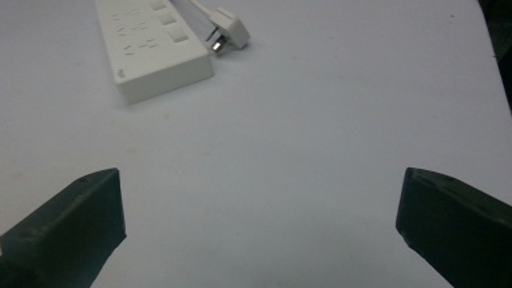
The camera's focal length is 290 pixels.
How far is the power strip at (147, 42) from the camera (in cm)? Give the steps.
True size ≈ 8.2 cm
Opposite edges: (109, 53), (191, 31)
Size in pixels = √((191 - 109)² + (53 - 31)²) = 85 px
Depth = focal length × true size / size in pixels = 290 × 8.2 / 85 = 28.0 cm
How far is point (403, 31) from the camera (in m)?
0.29
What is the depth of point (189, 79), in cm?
26.6
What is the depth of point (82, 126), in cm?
25.0
